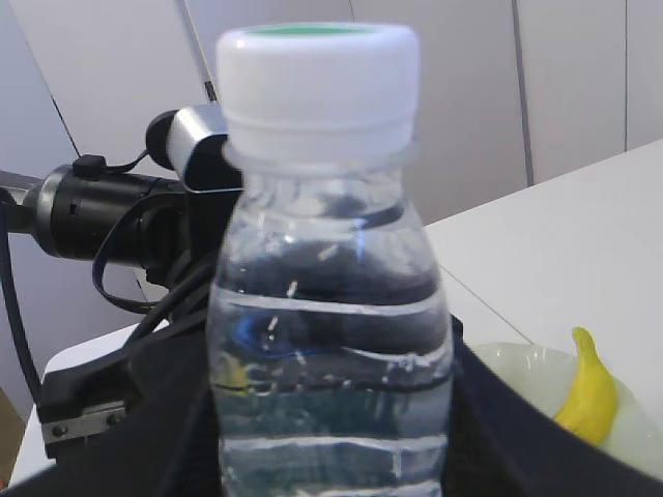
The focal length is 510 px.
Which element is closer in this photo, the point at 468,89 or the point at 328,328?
the point at 328,328

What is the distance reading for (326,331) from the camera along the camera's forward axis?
0.091m

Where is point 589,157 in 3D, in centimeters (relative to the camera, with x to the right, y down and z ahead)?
(64.1, -17.9, 128.4)

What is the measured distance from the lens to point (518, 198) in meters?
0.946

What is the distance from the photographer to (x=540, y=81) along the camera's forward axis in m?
1.336

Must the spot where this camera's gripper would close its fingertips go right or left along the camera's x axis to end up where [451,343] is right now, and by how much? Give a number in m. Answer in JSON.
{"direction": "right", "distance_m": 0.025}

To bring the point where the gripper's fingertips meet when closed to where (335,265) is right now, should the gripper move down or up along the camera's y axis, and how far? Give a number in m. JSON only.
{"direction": "up", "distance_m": 0.019}

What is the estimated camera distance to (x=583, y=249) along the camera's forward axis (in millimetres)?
745

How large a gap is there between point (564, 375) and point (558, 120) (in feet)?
3.331

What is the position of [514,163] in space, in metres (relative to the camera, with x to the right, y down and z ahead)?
(0.530, -0.195, 1.505)

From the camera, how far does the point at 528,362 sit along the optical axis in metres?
0.506

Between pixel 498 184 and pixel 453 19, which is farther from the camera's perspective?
pixel 498 184

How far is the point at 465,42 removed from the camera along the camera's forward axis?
133.3cm

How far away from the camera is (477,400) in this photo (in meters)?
0.082

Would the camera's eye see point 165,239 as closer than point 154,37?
Yes

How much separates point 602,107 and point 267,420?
1.295 m

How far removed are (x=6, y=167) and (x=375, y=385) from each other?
4.171 ft

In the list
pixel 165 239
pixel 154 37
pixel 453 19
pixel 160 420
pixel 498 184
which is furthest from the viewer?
pixel 498 184

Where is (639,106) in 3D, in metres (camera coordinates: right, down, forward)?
(0.646, -0.260, 1.085)

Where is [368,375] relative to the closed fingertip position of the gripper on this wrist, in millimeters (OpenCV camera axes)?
(7, 1, -31)

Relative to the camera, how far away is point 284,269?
9.3 centimetres

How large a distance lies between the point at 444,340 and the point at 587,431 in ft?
1.321

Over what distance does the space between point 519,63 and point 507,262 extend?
0.824m

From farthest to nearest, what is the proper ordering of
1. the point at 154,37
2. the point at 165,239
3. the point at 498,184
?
the point at 498,184 → the point at 154,37 → the point at 165,239

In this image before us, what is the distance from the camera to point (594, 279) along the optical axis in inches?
26.65

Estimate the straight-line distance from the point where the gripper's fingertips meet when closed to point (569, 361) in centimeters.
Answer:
44.0

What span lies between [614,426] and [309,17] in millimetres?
1088
